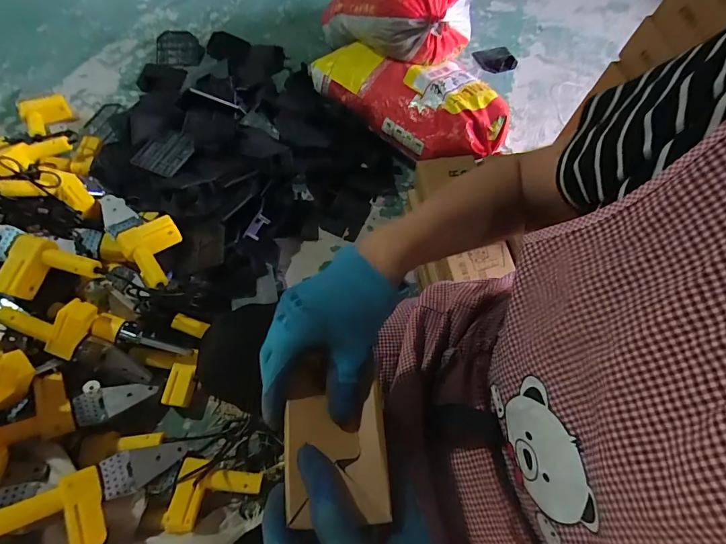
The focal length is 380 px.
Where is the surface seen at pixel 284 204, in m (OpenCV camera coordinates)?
(-0.198, -0.171, 0.964)

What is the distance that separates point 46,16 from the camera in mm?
1342

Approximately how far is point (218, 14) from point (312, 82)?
0.521 metres

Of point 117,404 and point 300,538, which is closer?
point 300,538

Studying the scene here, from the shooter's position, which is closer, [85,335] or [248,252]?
[85,335]

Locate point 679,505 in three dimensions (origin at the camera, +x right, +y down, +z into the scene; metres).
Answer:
(0.152, 0.112, 0.183)

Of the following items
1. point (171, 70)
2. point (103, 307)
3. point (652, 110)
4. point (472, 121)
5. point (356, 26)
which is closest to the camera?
point (652, 110)

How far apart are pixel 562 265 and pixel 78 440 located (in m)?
0.861

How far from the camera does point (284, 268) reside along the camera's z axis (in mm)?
941

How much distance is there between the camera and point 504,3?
138.9 cm

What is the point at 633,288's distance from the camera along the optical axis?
0.756ft

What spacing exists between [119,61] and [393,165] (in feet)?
3.198

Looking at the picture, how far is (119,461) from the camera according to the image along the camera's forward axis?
25.67 inches

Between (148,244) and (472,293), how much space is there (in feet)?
2.147

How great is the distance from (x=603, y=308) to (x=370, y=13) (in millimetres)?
949

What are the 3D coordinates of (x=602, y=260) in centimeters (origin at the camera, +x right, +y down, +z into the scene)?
(15.8, -0.8, 25.1)

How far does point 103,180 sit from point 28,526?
734 mm

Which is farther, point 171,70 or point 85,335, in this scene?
point 171,70

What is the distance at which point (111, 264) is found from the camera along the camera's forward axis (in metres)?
0.844

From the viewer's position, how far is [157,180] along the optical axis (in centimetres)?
88.3

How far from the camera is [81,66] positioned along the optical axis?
4.112 ft

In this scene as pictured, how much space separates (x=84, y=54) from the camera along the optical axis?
1.236m

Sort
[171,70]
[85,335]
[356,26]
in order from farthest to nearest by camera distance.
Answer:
[171,70]
[356,26]
[85,335]
